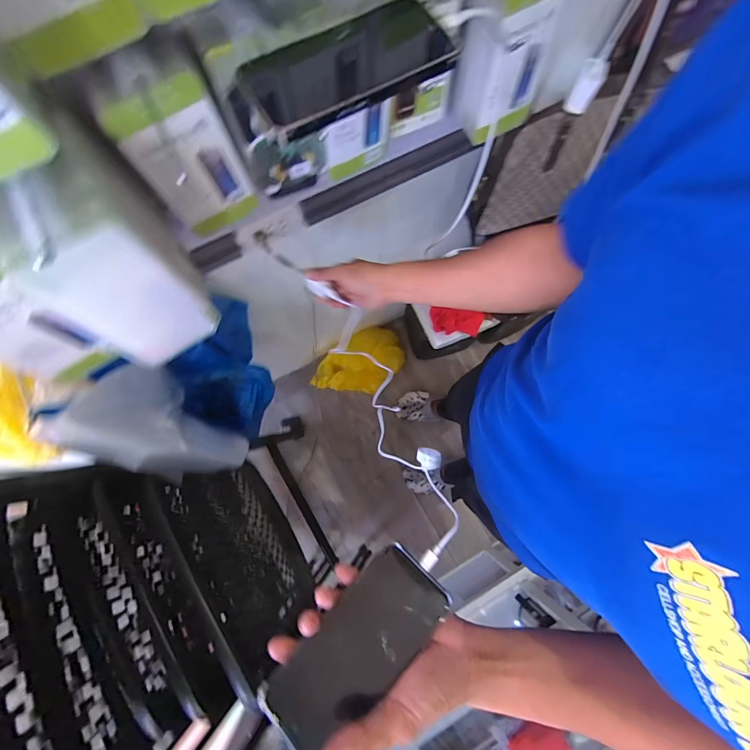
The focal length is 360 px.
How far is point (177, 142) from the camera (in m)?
0.354
